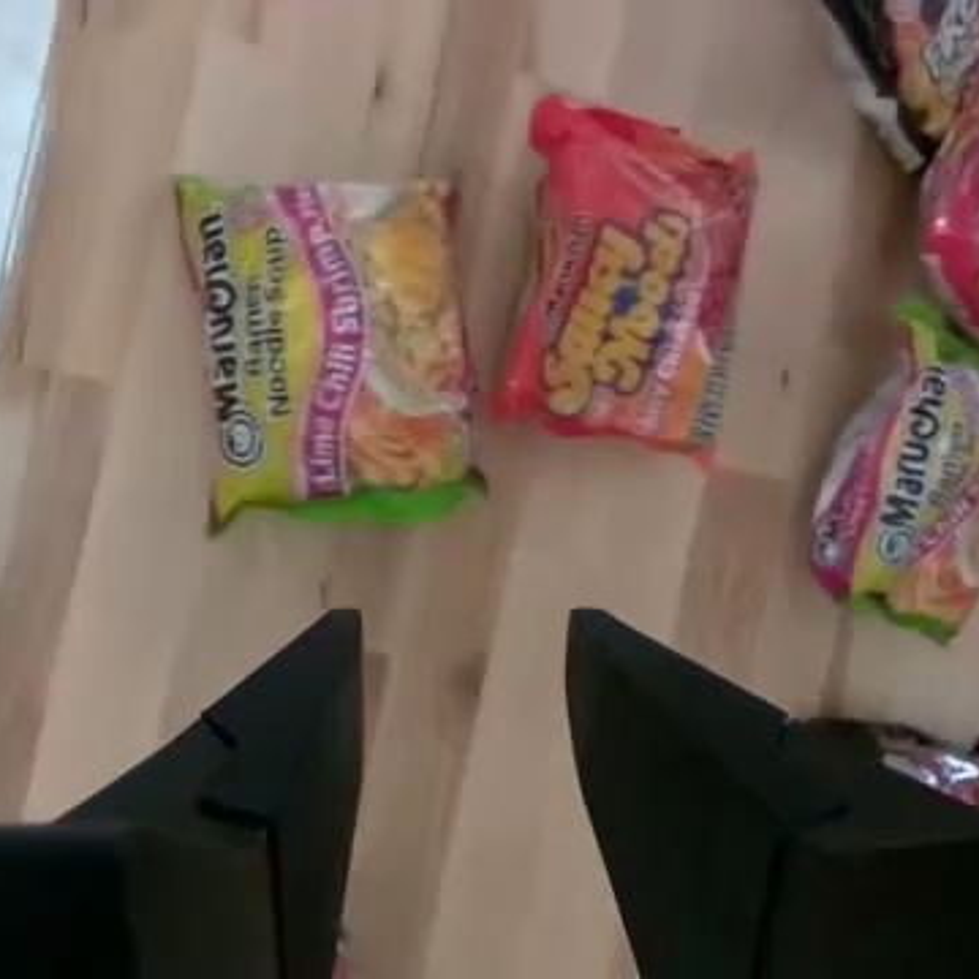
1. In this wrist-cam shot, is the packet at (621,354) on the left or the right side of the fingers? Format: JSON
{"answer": "right"}
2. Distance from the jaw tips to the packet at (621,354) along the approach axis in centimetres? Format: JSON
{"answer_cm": 25.6}
